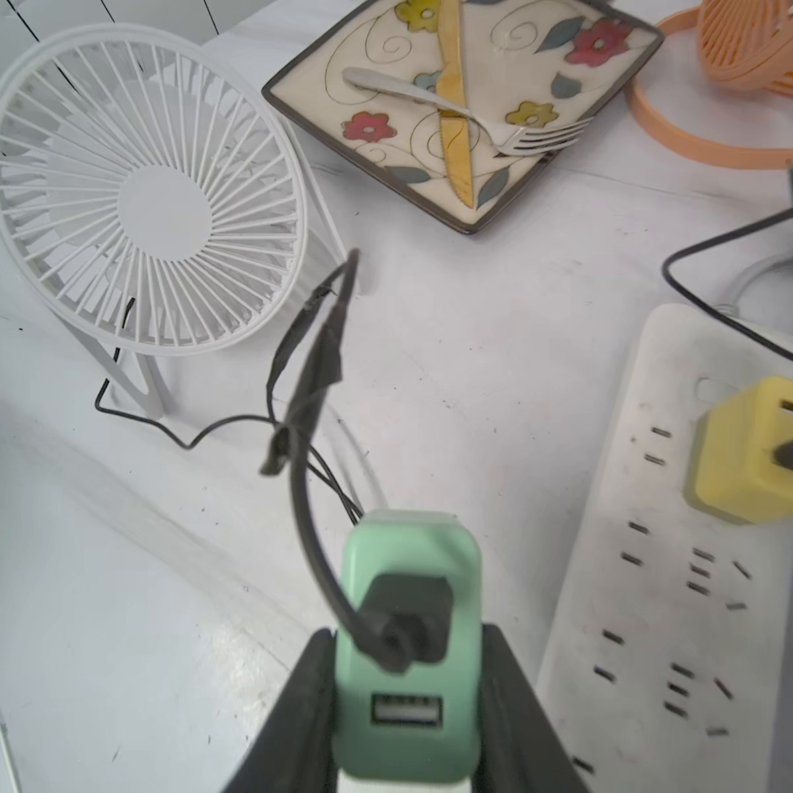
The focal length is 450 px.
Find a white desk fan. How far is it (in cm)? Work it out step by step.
Pixel: (141, 192)
Endpoints: (33, 286), (258, 92)
Span in the image = sqrt((258 - 33)**2 + (286 - 92)**2) = 297 px
Real span ~ 11.9 cm
Distance = focal length * real span / span in the image = 450 * 11.9 / 297 = 18.0 cm
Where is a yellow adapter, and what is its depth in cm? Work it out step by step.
Pixel: (764, 454)
Endpoints: (756, 523), (770, 376)
Span in the image = sqrt((770 - 756)**2 + (523 - 376)**2) = 148 px
Real span ~ 5.2 cm
Distance = focal length * real span / span in the image = 450 * 5.2 / 148 = 15.8 cm
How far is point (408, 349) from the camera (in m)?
0.260
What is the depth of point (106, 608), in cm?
22.3
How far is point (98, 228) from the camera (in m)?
0.195
